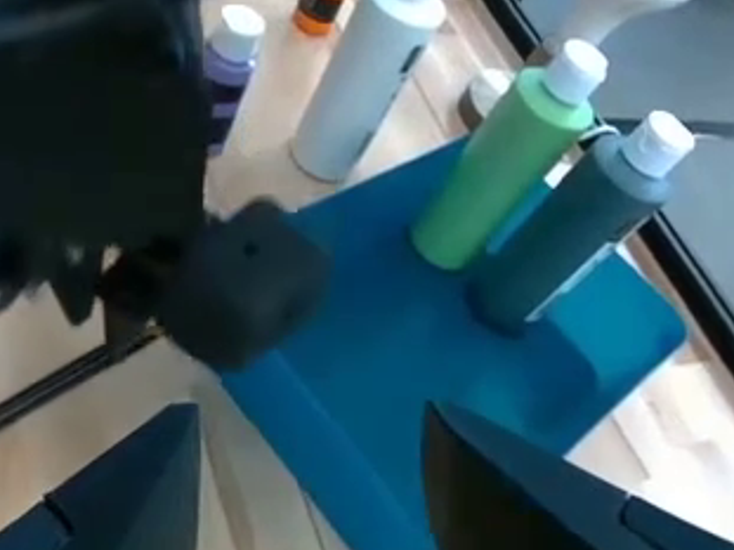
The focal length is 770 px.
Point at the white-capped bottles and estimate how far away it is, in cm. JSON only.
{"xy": [515, 147], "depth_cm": 43.5}
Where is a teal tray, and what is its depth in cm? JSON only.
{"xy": [392, 407], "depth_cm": 44.7}
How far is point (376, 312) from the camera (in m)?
0.483
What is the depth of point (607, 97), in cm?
240.8
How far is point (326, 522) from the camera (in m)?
0.393
